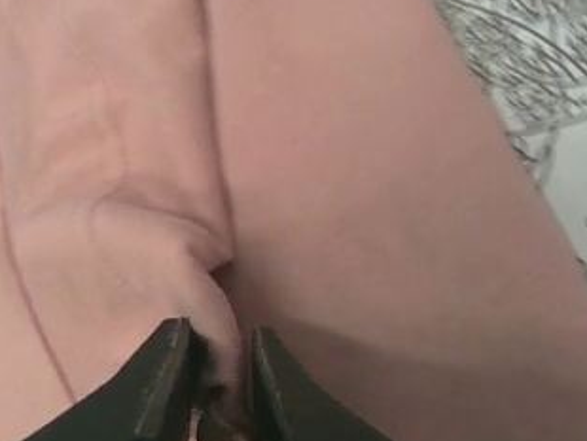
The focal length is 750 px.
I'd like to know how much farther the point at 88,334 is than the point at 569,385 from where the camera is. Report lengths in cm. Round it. About 7 cm
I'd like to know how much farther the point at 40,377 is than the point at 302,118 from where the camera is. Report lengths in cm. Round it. About 5 cm
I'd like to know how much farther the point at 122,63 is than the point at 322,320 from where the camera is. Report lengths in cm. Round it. About 3 cm
